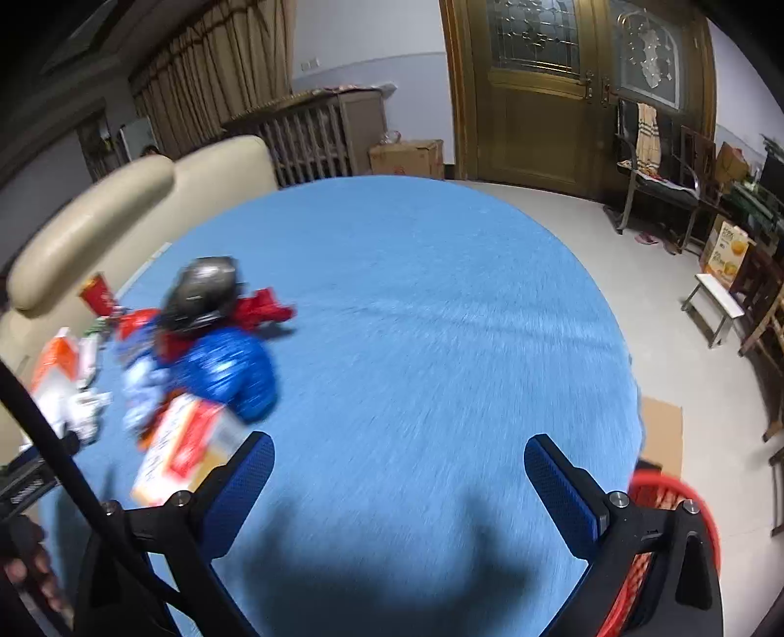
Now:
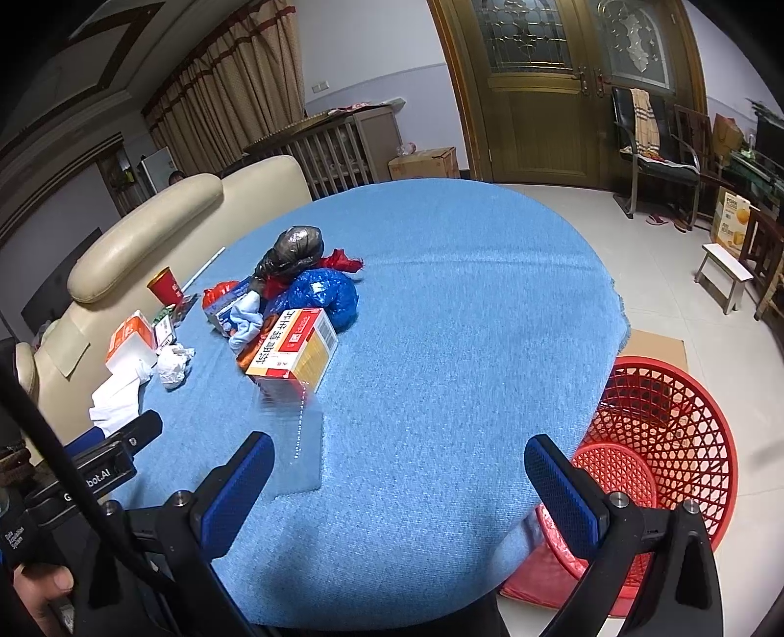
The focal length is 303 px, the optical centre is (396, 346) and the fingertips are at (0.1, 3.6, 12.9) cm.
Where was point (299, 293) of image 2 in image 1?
[199, 373]
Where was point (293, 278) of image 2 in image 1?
[197, 339]
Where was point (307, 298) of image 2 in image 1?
[204, 385]
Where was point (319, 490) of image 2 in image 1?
out of view
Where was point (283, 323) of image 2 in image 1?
[173, 425]
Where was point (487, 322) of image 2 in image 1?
[459, 444]
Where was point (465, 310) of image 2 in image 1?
[429, 416]
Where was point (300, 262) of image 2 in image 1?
[204, 317]
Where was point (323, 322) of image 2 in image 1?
[224, 429]
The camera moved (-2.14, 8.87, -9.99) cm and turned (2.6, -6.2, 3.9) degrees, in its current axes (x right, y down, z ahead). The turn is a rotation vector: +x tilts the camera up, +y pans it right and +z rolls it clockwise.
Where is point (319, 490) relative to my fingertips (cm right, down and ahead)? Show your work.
Same point in image 1: out of view, so can't triangulate
Depth by eye ≈ 19.6 cm
Right of the camera ≈ -5.6 cm
Down from the camera ≈ 10.4 cm
Offset = (right, down, depth) - fingertips = (-5.6, 10.4, 19.6) - (0.1, 3.6, 12.9) = (-5.7, 6.8, 6.7) cm
If I closed now, would that point be between the fingertips? no
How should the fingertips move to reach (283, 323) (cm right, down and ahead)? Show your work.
Same point in image 1: (173, 425)
Lens distortion: too large to triangulate
Depth by eye ≈ 27.0 cm
Right of the camera ≈ -10.6 cm
Down from the camera ≈ -2.2 cm
Offset = (right, down, depth) - fingertips = (-10.6, -2.2, 27.0) - (0.1, 3.6, 12.9) = (-10.7, -5.8, 14.1) cm
If I closed now, would that point be between the fingertips? no
